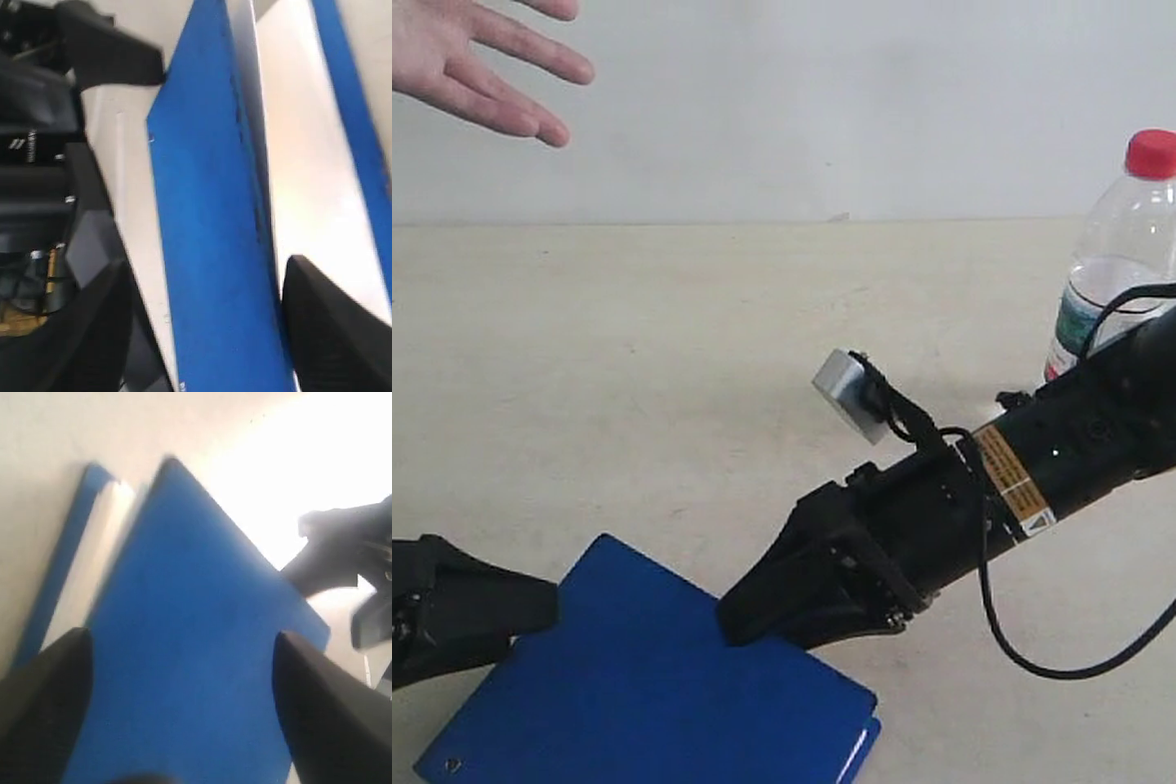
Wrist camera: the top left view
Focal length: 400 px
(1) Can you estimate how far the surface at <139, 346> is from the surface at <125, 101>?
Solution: 11.0 in
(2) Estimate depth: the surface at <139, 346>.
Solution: 18.8 in
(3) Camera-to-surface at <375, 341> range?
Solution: 2.9 in
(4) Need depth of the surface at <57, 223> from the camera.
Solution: 17.6 in
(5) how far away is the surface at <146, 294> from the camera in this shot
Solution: 13.7 in
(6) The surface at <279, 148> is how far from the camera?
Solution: 7.7 in
